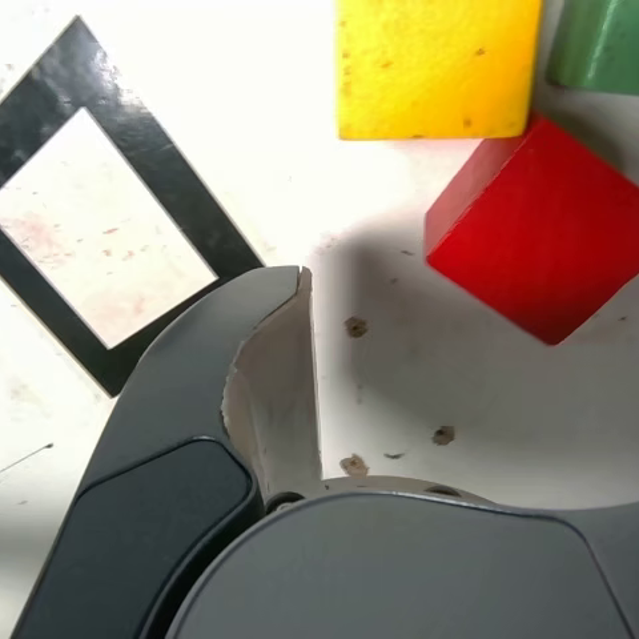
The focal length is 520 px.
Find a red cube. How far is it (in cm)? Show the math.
Location: (538, 226)
Opposite edges: (491, 306), (600, 160)
Apparent size = √((600 − 491)² + (306 − 160)²) = 182 px
Physical size ≈ 3.8 cm
Depth = focal length × physical size ÷ apparent size = 520 × 3.8 ÷ 182 = 10.9 cm
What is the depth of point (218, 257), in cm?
18.1
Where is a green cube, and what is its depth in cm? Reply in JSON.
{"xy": [638, 47], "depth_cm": 9.7}
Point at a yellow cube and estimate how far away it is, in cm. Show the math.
Location: (429, 67)
Opposite edges: (338, 69), (533, 69)
Apparent size = 533 − 338 = 195 px
Physical size ≈ 3.9 cm
Depth = focal length × physical size ÷ apparent size = 520 × 3.9 ÷ 195 = 10.4 cm
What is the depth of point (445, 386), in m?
0.186
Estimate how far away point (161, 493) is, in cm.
6.7
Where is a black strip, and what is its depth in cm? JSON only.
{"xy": [73, 76], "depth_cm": 16.2}
